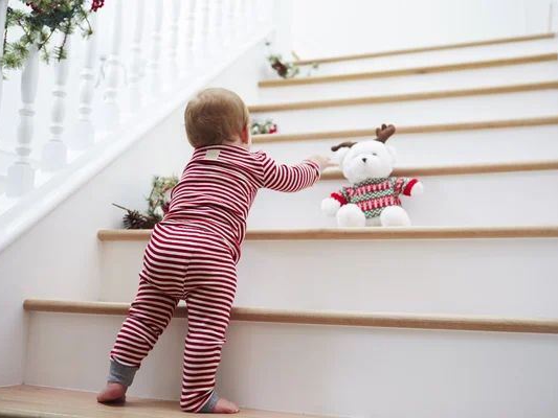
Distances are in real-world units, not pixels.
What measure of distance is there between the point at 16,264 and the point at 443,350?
977mm

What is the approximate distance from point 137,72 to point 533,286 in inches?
56.0

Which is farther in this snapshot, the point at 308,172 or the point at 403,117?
the point at 403,117

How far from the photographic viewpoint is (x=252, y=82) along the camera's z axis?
2857 millimetres

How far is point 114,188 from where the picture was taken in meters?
1.72

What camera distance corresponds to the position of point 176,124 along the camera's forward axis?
208cm

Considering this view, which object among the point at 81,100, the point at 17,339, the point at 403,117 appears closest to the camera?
the point at 17,339

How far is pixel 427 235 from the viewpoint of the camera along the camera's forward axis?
1317mm

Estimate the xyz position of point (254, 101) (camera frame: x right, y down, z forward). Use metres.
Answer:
(-0.12, -0.54, 2.86)

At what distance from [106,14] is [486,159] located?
7.42ft

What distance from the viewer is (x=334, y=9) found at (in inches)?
173

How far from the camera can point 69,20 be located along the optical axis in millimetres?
1436

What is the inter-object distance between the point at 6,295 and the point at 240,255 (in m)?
0.55

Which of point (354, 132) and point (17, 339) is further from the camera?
point (354, 132)

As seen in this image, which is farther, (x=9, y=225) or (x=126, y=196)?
(x=126, y=196)

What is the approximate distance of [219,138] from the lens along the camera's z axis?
1314mm

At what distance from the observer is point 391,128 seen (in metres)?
1.79

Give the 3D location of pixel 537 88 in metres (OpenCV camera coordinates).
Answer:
(0.95, -0.45, 2.12)

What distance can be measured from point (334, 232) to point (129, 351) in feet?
1.78

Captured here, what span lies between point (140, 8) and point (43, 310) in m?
1.15

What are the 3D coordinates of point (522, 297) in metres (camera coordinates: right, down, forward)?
(0.54, 0.20, 1.27)

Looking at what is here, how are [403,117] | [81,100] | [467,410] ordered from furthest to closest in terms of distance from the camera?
[403,117] > [81,100] > [467,410]

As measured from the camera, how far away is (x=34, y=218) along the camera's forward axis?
1.39 meters
